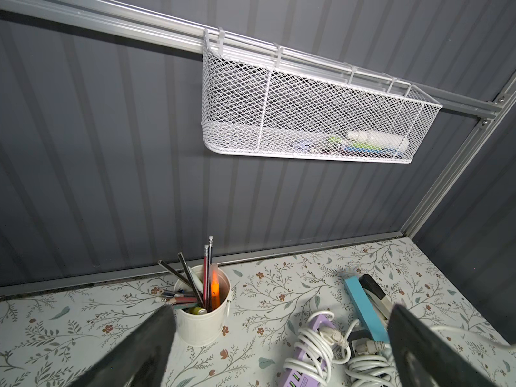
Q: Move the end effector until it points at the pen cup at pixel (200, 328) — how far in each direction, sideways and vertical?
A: 13.8 cm to the left / 27.6 cm down
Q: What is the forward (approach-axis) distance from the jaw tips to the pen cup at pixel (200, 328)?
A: 17.3 cm
